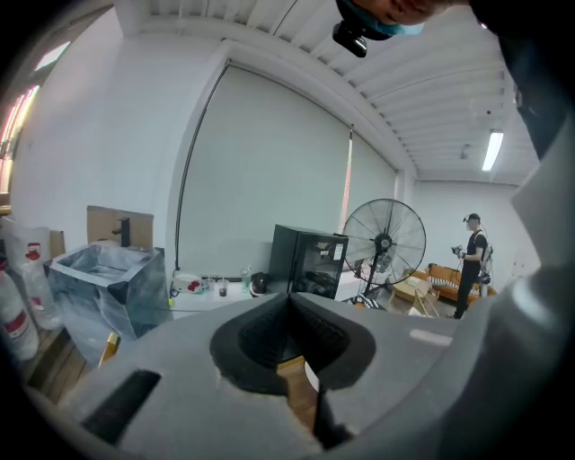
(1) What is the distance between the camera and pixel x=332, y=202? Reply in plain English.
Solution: 165 cm or so.
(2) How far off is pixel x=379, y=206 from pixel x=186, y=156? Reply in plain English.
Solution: My estimate is 177 cm.
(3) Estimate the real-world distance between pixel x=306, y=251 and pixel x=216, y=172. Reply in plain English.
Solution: Close to 96 cm.
